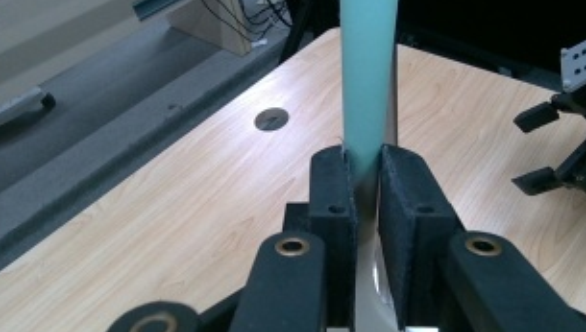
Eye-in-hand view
### Looking at this photo, is point (281, 33) farther from the camera than point (193, 194)? True or false?
True.

### Camera-to-point (200, 68) range? Use mm. Number only.
1786

### closer to camera: point (350, 31) or point (448, 173)?
point (350, 31)

### What's the straight distance from point (350, 31) over to point (264, 33)? Use mm. Number only.
1872

### In this image, which is closer: point (264, 33) or point (66, 286)?
point (66, 286)

